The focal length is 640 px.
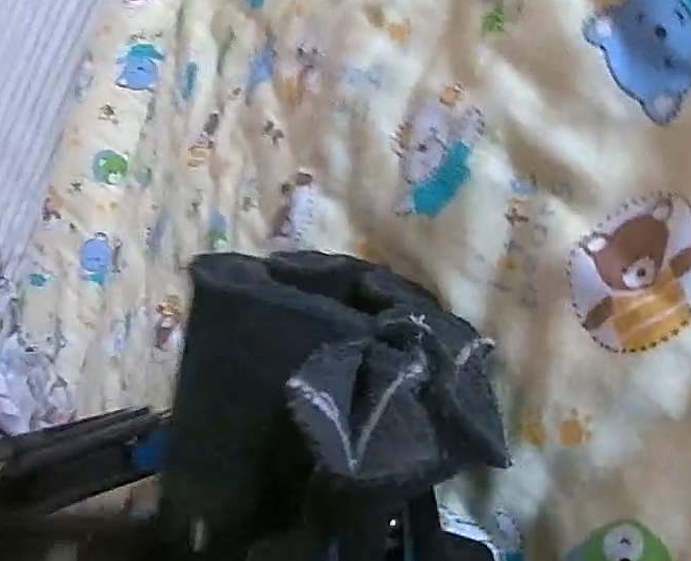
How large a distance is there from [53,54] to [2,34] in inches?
1.82

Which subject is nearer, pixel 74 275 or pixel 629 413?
pixel 629 413

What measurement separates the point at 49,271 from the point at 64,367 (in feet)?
0.242

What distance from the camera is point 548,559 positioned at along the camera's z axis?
11.0 centimetres

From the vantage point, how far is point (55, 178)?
431 mm

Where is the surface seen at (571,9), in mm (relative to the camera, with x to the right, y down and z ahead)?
(48, -59, 124)

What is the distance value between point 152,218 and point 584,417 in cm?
28.3

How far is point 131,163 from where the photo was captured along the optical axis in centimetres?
41.0

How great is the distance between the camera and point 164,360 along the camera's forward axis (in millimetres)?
281

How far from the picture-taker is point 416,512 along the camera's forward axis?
97 millimetres

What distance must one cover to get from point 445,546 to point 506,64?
105mm

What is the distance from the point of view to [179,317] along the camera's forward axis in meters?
0.278

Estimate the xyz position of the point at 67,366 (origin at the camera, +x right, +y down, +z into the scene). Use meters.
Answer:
(-0.205, 0.061, 0.436)

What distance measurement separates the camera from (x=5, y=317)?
485 millimetres

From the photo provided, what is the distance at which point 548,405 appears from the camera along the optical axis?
0.120m

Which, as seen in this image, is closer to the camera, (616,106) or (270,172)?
(616,106)

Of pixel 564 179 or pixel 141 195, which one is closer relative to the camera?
pixel 564 179

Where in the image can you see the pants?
[339, 382]
